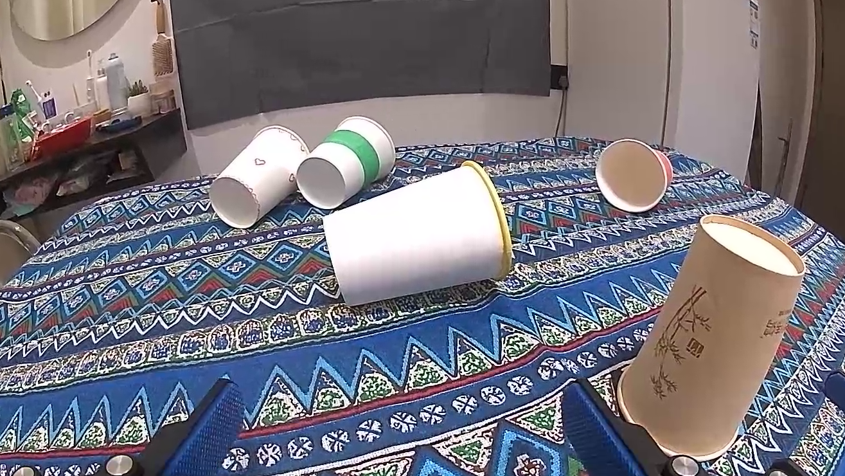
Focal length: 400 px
the depth move for the white heart cup at <256, 173> to reach the fridge at <666, 57>, relative to the camera, is farther
For it to be horizontally centred in the picture, the red cup at <634, 173> would have to travel to the left.
Against the green-banded cup at <346, 162>, in depth from the camera, the fridge at <666, 57> is farther.
The side of the image the tan paper cup at <710, 339> must move toward to reach the green-banded cup at <346, 162> is the left.
